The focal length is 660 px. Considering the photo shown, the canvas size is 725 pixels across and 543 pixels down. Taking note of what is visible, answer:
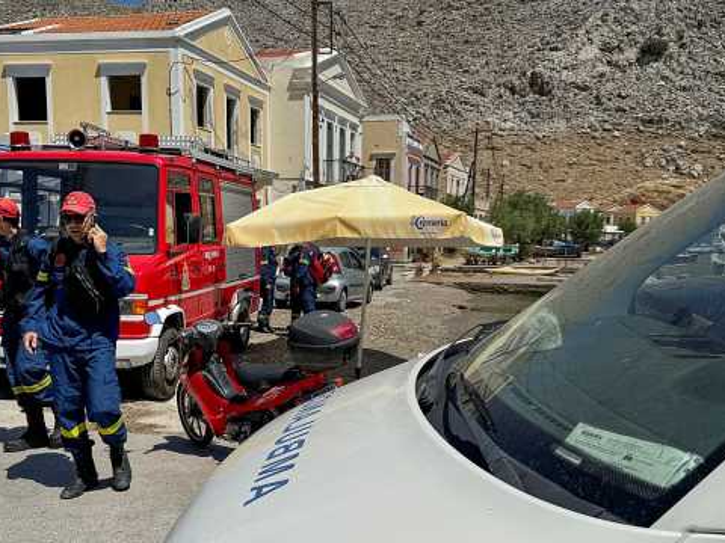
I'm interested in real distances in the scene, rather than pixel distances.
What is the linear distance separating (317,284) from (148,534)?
7.32m

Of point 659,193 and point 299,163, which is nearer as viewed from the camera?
point 299,163

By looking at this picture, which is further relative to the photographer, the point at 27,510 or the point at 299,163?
the point at 299,163

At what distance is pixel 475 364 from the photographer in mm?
2003

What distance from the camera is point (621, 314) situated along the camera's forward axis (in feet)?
6.24

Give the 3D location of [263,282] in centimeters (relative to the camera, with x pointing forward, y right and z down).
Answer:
(1154, -174, 20)

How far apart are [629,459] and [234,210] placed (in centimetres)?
801

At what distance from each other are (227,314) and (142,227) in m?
2.08

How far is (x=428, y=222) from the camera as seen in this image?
250 inches

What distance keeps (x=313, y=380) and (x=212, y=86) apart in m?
22.0

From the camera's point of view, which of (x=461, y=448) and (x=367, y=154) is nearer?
(x=461, y=448)

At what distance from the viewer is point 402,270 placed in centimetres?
2934

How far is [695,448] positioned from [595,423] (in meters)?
0.22

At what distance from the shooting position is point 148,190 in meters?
6.51

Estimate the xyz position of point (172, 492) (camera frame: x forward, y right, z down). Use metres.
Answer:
(4.44, -1.29, 1.50)

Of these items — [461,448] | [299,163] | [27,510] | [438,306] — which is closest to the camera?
[461,448]

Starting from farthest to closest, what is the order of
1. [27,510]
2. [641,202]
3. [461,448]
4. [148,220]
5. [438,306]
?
[641,202]
[438,306]
[148,220]
[27,510]
[461,448]

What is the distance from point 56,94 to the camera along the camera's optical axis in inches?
908

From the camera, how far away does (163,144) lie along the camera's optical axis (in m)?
7.56

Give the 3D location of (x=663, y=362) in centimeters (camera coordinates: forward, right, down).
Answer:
(158, 70, 21)

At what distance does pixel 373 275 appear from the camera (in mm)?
19601

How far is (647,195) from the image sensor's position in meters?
76.1

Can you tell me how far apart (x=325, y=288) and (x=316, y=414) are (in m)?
13.2
